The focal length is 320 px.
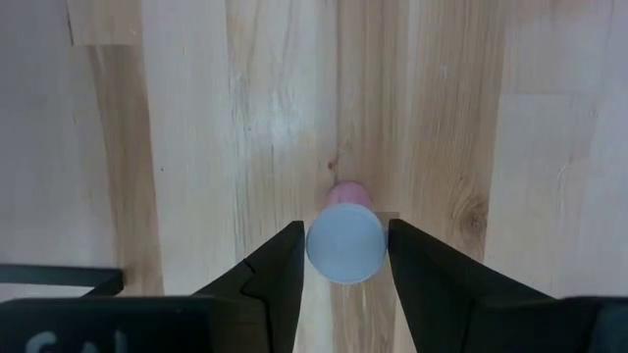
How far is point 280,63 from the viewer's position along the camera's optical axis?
0.509ft

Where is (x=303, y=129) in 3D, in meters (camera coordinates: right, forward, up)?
(-0.007, 0.160, 0.025)

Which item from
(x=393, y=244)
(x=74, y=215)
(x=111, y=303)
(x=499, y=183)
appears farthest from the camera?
(x=74, y=215)

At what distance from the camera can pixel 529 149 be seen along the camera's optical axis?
151 millimetres

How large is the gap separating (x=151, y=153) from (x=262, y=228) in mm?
72

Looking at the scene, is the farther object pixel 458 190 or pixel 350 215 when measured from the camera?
pixel 458 190

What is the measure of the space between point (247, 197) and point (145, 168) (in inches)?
2.29

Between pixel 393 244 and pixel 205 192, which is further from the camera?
pixel 205 192

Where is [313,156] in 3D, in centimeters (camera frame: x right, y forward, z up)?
(-0.2, 16.1, 1.2)

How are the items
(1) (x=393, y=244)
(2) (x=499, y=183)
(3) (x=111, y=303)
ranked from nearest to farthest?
(3) (x=111, y=303)
(1) (x=393, y=244)
(2) (x=499, y=183)

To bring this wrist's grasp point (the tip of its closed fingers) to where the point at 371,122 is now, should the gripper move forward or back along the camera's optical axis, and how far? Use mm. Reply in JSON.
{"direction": "forward", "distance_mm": 46}

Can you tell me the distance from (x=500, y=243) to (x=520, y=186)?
30 millimetres

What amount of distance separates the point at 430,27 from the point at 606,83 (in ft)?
0.28

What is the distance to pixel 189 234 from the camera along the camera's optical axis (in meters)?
0.17

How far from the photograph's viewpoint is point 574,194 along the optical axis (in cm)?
15.3

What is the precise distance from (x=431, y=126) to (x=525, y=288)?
10.5cm

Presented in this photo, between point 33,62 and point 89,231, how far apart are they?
0.10 metres

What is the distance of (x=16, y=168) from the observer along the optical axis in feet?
0.58

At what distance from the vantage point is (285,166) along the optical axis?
16.3 cm

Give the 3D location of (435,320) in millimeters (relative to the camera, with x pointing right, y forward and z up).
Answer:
(27, 73, -33)

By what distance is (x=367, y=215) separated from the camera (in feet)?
0.34

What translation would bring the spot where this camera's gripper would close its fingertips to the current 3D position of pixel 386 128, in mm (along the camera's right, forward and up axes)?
(24, 46, 44)

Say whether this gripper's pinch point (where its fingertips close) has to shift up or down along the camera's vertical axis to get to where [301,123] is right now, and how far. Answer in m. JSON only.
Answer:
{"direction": "up", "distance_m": 0.047}

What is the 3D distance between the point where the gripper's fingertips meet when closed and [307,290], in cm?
7.8

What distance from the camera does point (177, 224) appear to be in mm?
174

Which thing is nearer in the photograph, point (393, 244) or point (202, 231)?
point (393, 244)

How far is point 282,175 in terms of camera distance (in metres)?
0.16
